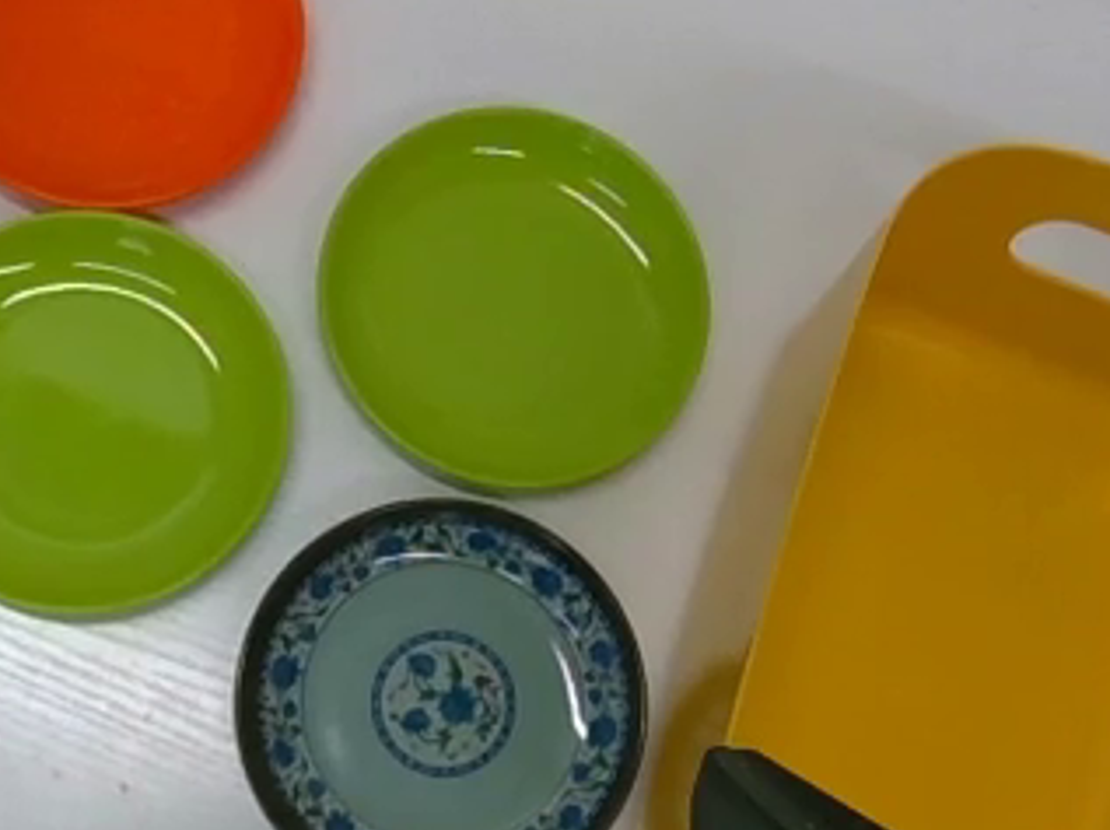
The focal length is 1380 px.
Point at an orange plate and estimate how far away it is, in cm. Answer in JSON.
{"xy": [103, 5], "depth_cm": 53.3}
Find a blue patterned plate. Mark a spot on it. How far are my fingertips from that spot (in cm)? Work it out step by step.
Where the fingertips would meet: at (315, 765), depth ≈ 14.9 cm
Blue patterned plate: at (435, 670), depth ≈ 51.2 cm
Forward = object depth - fingertip depth = 51.2 - 14.9 = 36.3 cm
Right of the fingertips ≈ 3.0 cm
Down from the fingertips ≈ 0.5 cm
Total distance = sqrt(forward^2 + right^2 + down^2) = sqrt(36.3^2 + 3.0^2 + 0.5^2) = 36.4 cm
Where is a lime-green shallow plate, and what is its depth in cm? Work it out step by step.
Position in the image: (78, 379)
Edge pixels: (80, 215), (80, 614)
Size in pixels = 614 - 215 = 399 px
Physical size ≈ 14.9 cm
Depth = focal length * physical size / size in pixels = 1380 * 14.9 / 399 = 51.5 cm
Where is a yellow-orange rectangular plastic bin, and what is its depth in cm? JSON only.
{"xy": [1090, 635], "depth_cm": 54.1}
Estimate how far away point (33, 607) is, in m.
0.496
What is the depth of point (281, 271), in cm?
53.0
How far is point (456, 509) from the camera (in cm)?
51.1
